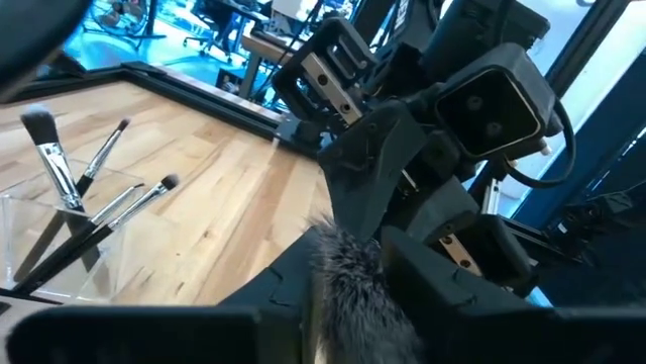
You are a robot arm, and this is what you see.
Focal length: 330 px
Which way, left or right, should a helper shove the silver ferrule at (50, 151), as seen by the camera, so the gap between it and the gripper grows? left
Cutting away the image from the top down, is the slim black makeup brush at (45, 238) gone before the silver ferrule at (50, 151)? no
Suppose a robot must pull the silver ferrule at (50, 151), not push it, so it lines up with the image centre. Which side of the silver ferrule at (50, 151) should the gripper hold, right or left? right
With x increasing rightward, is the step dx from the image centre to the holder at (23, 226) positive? no
